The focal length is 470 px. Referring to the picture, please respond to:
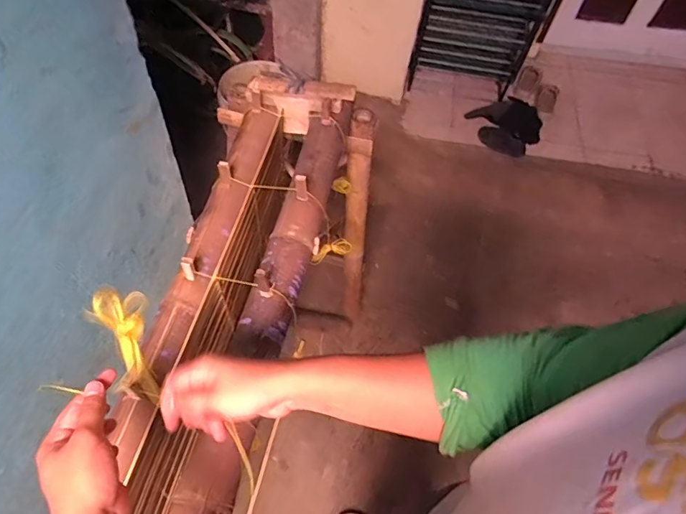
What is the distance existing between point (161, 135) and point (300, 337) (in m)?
0.870

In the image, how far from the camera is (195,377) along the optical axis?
470 mm

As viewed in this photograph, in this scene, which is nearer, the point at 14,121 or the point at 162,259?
the point at 14,121

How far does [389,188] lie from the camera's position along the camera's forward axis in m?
1.943

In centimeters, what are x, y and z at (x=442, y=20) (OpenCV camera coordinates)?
(43.2, -104.0, 210.0)

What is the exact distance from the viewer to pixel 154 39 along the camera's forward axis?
5.980 feet

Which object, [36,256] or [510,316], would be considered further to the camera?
[510,316]

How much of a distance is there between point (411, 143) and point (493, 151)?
367 millimetres

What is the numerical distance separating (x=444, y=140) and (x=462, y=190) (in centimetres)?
27.4

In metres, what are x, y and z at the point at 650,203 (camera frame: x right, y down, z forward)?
(1.227, -0.214, 1.973)

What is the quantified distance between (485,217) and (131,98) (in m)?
1.473

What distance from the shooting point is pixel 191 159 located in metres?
2.319

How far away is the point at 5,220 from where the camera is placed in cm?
66.9

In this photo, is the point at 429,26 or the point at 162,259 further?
the point at 429,26

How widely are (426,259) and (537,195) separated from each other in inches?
23.12

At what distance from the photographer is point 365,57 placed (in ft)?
7.070

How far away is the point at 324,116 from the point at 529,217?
136.4 cm

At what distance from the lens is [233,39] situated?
6.276ft

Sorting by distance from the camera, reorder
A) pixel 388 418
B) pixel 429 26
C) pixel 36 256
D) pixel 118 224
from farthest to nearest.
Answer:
pixel 429 26 → pixel 118 224 → pixel 36 256 → pixel 388 418

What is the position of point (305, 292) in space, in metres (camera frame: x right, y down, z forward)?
(-0.139, 0.130, 1.711)

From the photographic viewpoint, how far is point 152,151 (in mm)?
1004

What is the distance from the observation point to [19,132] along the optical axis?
653 millimetres

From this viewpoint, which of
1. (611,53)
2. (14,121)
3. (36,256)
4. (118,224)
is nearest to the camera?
(14,121)
